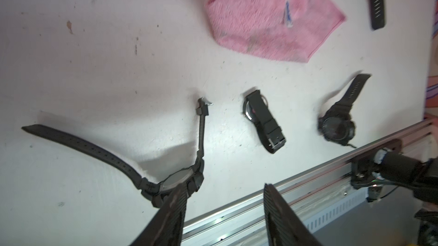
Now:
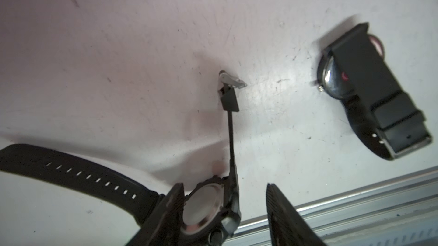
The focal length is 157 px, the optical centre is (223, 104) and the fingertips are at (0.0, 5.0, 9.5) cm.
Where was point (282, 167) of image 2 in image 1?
[226, 165]
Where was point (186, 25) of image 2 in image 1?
[186, 74]
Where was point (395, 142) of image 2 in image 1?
[273, 140]
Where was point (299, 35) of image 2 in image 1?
[234, 90]
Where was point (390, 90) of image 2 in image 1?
[269, 117]
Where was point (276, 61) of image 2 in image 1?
[225, 99]
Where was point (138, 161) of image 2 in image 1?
[131, 151]
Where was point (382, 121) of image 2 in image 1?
[267, 130]
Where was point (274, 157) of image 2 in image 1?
[221, 157]
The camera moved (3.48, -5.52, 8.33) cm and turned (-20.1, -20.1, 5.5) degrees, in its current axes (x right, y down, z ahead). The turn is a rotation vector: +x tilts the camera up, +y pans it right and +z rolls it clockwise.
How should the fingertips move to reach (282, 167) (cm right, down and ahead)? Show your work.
Same point in image 1: (226, 165)
Lens distortion: small
Corrected for the turn = (226, 165) rotated by (20.1, 20.1, -5.5) degrees = (285, 106)
Disparity in y = 106 - 167 = -61 px
Pixels from centre = 106 - 104 = 2 px
Depth = (focal length * move down - pixels from centre * move ahead) / disparity = (157 * (-5.52) - 2 * 8.33) / (-61) = (-866.64 - 16.66) / (-61) = -883.3 / (-61) = 14.5 cm
Right of the camera ~ 5.5 cm
Down from the camera ~ 5.4 cm
From the fingertips = (right, down, depth) - fingertips = (5.5, 5.4, 14.5) - (0.0, 5.0, 9.5) = (5.5, 0.4, 5.0) cm
Between the fingers? no
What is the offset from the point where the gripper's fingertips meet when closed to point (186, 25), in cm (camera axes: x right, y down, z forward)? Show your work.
Same point in image 1: (186, 74)
Lens distortion: small
Corrected for the turn = (186, 74) rotated by (20.1, 20.1, -5.5) degrees = (235, 13)
Disparity in x = 235 - 186 = 49 px
Pixels from centre = 235 - 223 = 12 px
Depth = (focal length * move right - pixels from centre * move ahead) / disparity = (157 * 3.48 - 12 * 8.33) / 49 = (546.36 - 99.96) / 49 = 446.4 / 49 = 9.1 cm
Right of the camera ~ -2.2 cm
Down from the camera ~ -4.3 cm
From the fingertips = (right, down, depth) - fingertips = (-2.2, -4.3, 9.1) - (0.0, 5.0, 9.5) = (-2.2, -9.3, -0.4) cm
Between the fingers? no
